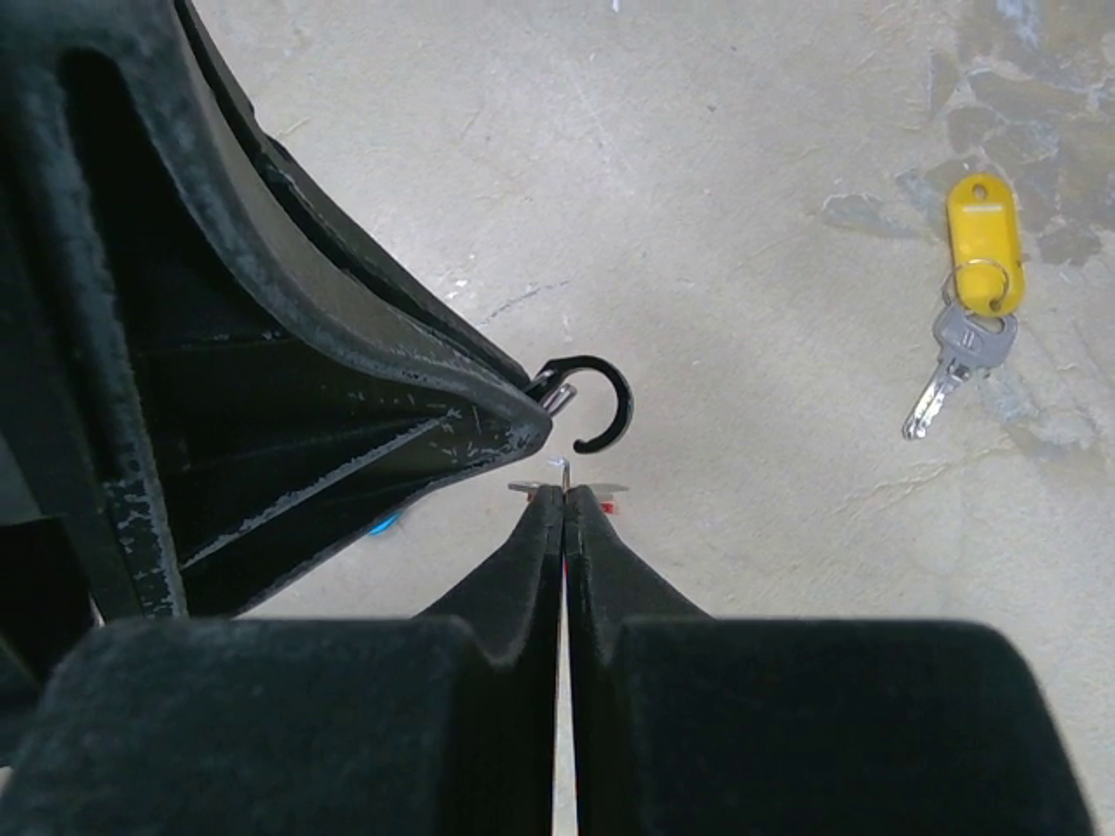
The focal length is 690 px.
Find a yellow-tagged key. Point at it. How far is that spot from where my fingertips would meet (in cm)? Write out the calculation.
Where the fingertips would meet: at (563, 500), depth ≈ 15.0 cm
Yellow-tagged key: at (981, 201), depth ≈ 22.9 cm
Forward = object depth - fingertip depth = 22.9 - 15.0 = 7.9 cm
Right of the fingertips ≈ 14.1 cm
Down from the fingertips ≈ -9.2 cm
Distance = √(forward² + right² + down²) = √(7.9² + 14.1² + (-9.2)²) = 18.6 cm
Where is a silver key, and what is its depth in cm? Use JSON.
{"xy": [973, 347], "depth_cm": 23.0}
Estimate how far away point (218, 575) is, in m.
0.108
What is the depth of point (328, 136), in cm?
25.1
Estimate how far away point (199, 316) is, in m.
0.072
